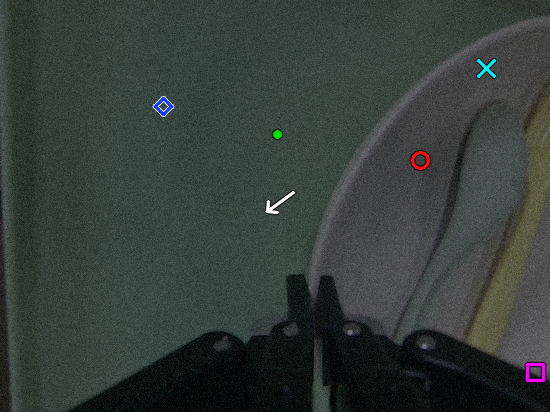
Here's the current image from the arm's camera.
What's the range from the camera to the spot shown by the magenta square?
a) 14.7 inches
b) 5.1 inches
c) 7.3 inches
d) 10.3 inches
d) 10.3 inches

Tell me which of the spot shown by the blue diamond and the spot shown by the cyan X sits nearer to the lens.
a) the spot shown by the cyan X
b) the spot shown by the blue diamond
b) the spot shown by the blue diamond

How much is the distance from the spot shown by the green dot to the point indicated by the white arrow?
1.3 inches.

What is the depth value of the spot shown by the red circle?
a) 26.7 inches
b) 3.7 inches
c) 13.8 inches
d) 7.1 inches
d) 7.1 inches

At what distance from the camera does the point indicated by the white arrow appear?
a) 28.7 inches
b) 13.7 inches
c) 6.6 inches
c) 6.6 inches

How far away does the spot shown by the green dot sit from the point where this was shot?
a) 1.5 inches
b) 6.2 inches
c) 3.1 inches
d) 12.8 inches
b) 6.2 inches

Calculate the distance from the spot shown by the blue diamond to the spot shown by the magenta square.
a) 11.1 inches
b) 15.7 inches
a) 11.1 inches

